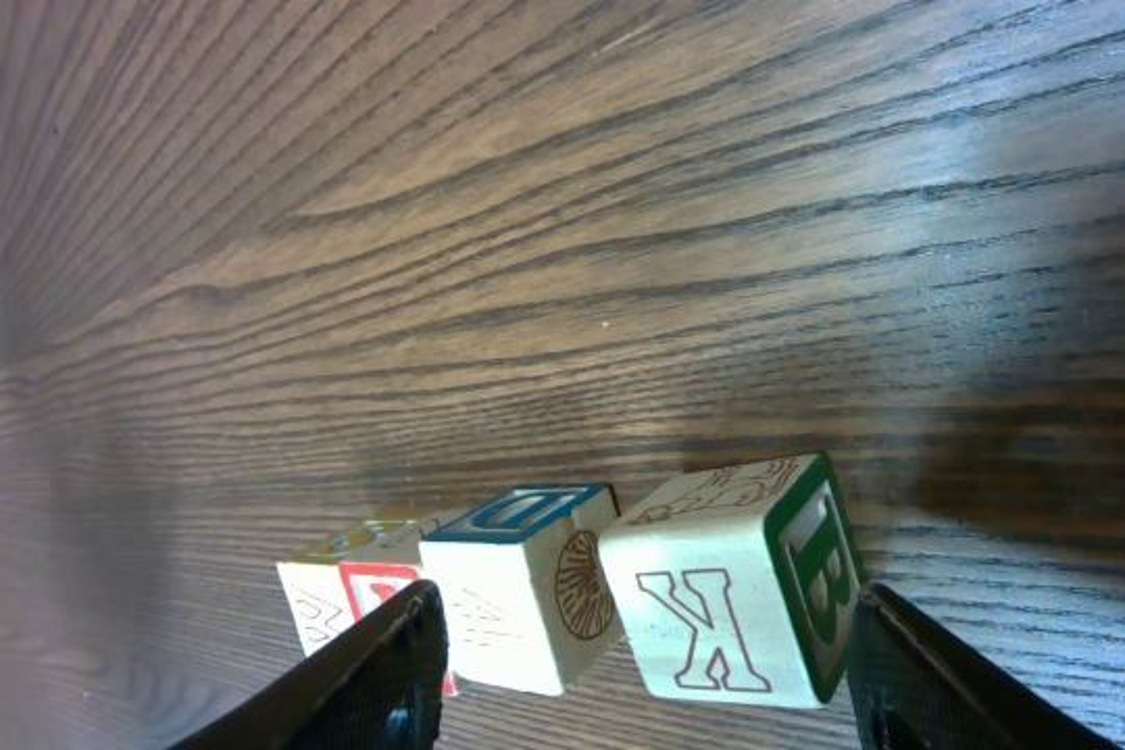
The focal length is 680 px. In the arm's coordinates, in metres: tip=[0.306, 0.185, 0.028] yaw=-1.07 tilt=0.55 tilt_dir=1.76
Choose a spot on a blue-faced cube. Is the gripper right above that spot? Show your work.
Blue-faced cube: pixel (513, 555)
Where the gripper would land: (671, 590)
Offset right in the picture: about -0.033 m
Offset up in the picture: about -0.005 m (as if seen from straight overhead; perspective puts the point's pixel above the landing spot)
Picture right, in the arm's axes = (cos(yaw), sin(yaw)) = (cos(-1.07), sin(-1.07)) = (0.480, -0.877)
Picture up, in the arm's axes = (-sin(yaw), cos(yaw)) = (0.877, 0.480)
Move = offset right * picture right + offset up * picture up = -0.033 * (0.480, -0.877) + (-0.005) * (0.877, 0.480) = (-0.020, 0.027) m
Goal = tip + move = (0.306, 0.185) + (-0.020, 0.027) = (0.286, 0.212) m
Distance to move = sqrt((-0.020)^2 + 0.027^2) = 0.034 m
Lined up (within 0.02 m)? 0.034 >= 0.02, so no
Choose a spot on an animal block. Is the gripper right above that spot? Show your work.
Animal block: pixel (730, 553)
Where the gripper would land: (671, 590)
Offset right in the picture: about 0.009 m
Offset up in the picture: about 0.010 m
Picture right, in the arm's axes = (cos(yaw), sin(yaw)) = (cos(-1.07), sin(-1.07)) = (0.480, -0.877)
Picture up, in the arm's axes = (-sin(yaw), cos(yaw)) = (0.877, 0.480)
Move = offset right * picture right + offset up * picture up = 0.009 * (0.480, -0.877) + 0.010 * (0.877, 0.480) = (0.013, -0.003) m
Goal = tip + move = (0.306, 0.185) + (0.013, -0.003) = (0.319, 0.182) m
Distance to move = sqrt(0.013^2 + (-0.003)^2) = 0.013 m
Lined up (within 0.02 m)? 0.013 < 0.02, so yes
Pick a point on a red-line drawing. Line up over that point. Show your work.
Red-line drawing: pixel (740, 486)
Where the gripper would land: (671, 590)
Offset right in the picture: about 0.003 m
Offset up in the picture: about 0.012 m
Picture right, in the arm's axes = (cos(yaw), sin(yaw)) = (cos(-1.07), sin(-1.07)) = (0.480, -0.877)
Picture up, in the arm's axes = (-sin(yaw), cos(yaw)) = (0.877, 0.480)
Move = offset right * picture right + offset up * picture up = 0.003 * (0.480, -0.877) + 0.012 * (0.877, 0.480) = (0.012, 0.003) m
Goal = tip + move = (0.306, 0.185) + (0.012, 0.003) = (0.318, 0.188) m
Distance to move = sqrt(0.012^2 + 0.003^2) = 0.012 m
Already lined up (within 0.02 m)? 0.012 < 0.02, so yes
